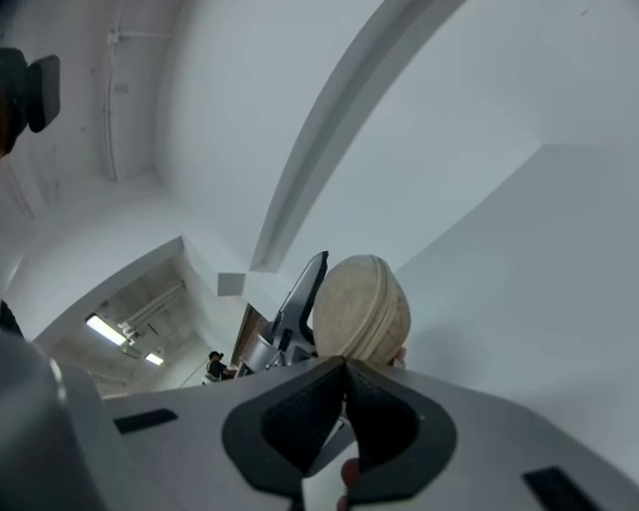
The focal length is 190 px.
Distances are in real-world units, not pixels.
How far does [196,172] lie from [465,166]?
5.646 ft

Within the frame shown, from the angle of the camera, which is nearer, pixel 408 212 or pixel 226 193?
pixel 408 212

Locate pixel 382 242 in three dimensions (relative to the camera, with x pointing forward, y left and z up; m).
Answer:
(0.973, -0.332, 0.069)

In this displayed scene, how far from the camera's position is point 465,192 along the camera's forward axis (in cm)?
64.5

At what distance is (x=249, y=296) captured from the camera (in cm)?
168.9

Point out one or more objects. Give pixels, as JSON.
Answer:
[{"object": "case", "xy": [363, 310]}]

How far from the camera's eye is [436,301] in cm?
47.4

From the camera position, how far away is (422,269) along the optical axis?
2.352 ft

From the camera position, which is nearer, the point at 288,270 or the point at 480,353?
the point at 480,353

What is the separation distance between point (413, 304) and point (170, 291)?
3.872 m

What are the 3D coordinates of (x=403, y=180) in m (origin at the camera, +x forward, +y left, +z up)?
(0.770, -0.368, 0.342)

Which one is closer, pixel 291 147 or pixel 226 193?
pixel 291 147

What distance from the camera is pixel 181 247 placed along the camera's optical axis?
1.666 metres

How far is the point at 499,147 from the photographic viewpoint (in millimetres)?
491

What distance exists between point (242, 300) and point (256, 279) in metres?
0.678

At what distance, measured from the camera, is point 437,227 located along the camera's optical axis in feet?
2.551

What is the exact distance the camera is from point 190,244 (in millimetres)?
1499

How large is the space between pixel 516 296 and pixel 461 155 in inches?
24.88
